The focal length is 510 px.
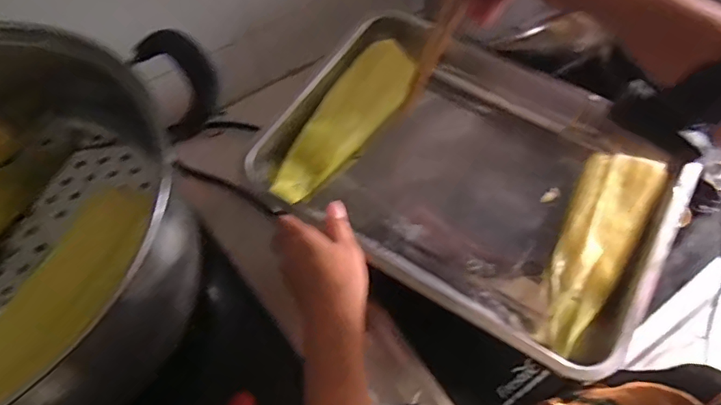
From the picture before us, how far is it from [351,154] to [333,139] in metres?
0.03

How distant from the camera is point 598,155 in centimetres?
53.8

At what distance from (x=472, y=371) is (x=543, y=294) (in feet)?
0.40

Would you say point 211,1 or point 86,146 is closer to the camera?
point 86,146

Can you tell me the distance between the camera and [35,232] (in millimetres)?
415

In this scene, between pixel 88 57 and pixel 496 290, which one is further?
pixel 496 290

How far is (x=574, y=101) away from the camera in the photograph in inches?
22.24

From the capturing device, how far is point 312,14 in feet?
2.33

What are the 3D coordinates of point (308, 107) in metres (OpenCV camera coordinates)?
(-0.055, -0.101, 0.538)

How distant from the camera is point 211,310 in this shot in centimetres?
50.1

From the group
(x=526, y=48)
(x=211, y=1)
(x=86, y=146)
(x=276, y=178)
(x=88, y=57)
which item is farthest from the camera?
(x=211, y=1)

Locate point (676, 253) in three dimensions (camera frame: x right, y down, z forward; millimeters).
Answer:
(358, 58, 576)

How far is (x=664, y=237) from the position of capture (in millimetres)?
473

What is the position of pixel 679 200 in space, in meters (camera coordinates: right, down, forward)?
(0.307, -0.002, 0.487)

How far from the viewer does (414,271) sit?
0.50 m

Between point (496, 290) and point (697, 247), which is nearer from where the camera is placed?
point (496, 290)

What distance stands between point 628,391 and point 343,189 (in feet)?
1.05

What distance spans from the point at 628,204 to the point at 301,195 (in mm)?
328

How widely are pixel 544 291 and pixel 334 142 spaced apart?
26.4 cm

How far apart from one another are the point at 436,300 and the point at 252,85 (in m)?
0.43

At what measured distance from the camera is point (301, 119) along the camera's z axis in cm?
53.4

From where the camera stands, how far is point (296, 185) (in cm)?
52.0

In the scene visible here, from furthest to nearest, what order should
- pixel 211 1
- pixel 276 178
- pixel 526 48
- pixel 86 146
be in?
pixel 211 1 > pixel 526 48 > pixel 276 178 > pixel 86 146
